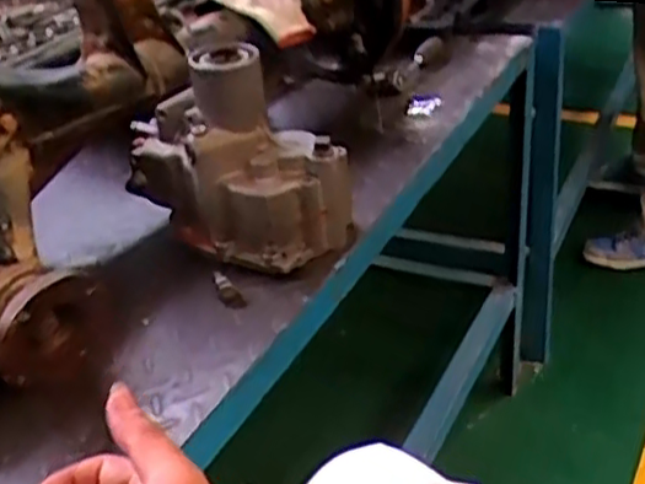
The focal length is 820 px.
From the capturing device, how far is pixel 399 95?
3.286 ft

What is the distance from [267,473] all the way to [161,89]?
0.780 meters

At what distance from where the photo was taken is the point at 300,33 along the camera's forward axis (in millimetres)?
896

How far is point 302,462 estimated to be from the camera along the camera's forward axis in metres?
1.421

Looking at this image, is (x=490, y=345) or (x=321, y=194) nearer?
(x=321, y=194)

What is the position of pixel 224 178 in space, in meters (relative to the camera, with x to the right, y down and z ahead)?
(-0.085, -0.054, 0.710)

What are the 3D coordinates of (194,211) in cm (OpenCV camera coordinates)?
(-11.7, -2.7, 75.3)

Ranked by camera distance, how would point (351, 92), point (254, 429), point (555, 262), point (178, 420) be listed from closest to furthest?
1. point (178, 420)
2. point (351, 92)
3. point (254, 429)
4. point (555, 262)

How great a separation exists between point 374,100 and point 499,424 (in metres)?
0.785

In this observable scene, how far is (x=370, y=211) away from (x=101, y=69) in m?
0.295

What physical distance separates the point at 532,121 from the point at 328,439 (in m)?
0.658

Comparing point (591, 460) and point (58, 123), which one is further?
point (591, 460)

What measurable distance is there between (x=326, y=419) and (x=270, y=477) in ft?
0.485

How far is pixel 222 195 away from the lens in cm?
72.1

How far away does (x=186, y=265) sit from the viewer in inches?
29.92

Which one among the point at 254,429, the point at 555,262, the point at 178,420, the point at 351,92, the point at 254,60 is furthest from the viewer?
the point at 555,262

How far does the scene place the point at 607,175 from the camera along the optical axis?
186.8 centimetres

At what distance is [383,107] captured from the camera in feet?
3.259

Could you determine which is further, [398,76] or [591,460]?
[591,460]

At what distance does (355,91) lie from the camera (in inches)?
40.17

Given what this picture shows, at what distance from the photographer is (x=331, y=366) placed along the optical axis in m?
1.490

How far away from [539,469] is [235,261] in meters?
0.957

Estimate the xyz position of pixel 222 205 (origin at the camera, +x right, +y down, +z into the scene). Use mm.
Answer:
(-88, -32, 728)
